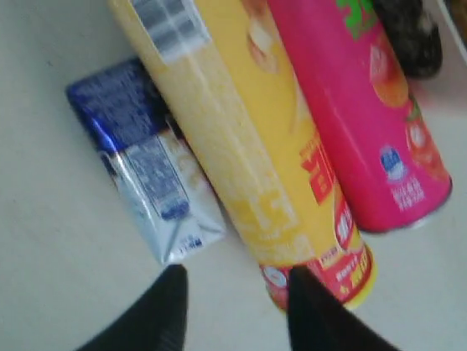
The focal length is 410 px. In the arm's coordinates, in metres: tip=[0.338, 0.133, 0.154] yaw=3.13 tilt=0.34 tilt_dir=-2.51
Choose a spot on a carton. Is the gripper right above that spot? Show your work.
Carton: at (146, 160)
Going straight down, the gripper lands at: (185, 210)
Error right in the image ≈ -0.020 m
Error up in the image ≈ 0.028 m
Image right, in the arm's axes = (cos(yaw), sin(yaw)) = (cos(3.13), sin(3.13)) = (-1.000, 0.012)
Image up, in the arm's axes = (-sin(yaw), cos(yaw)) = (-0.012, -1.000)
Move = error right × image right + error up × image up = -0.020 × (-1.000, 0.012) + 0.028 × (-0.012, -1.000) = (0.020, -0.028) m
Target = tip + move = (0.338, 0.133) + (0.020, -0.028) = (0.358, 0.105) m
Distance to move = √(0.020² + (-0.028)²) = 0.034 m
Lined up (within 0.02 m)? 0.034 ≥ 0.02, so no
